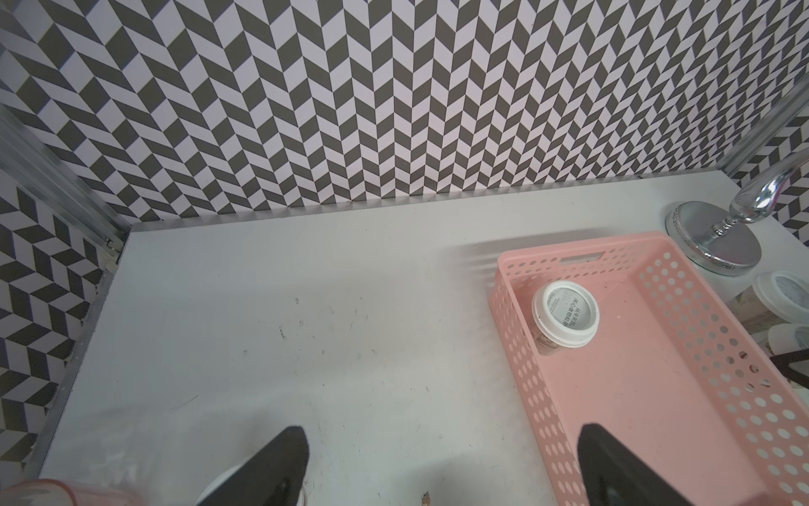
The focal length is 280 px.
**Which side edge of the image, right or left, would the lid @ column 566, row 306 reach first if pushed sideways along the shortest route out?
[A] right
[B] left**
[A]

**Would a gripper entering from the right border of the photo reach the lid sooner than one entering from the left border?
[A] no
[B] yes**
[B]

